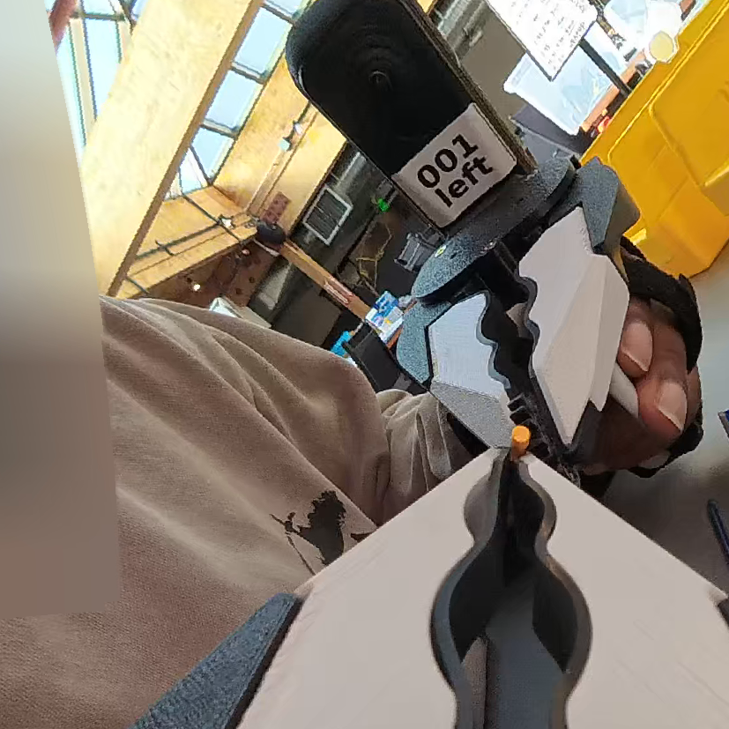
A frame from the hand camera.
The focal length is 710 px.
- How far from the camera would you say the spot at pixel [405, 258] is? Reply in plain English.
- Looking through the camera, the spot at pixel [405, 258] is about 513.1 centimetres away.
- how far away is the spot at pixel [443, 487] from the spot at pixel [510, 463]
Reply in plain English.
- Straight-line distance, the spot at pixel [510, 463] to the spot at pixel [443, 487]: 1.9 centimetres.
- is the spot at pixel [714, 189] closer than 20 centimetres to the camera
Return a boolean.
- false
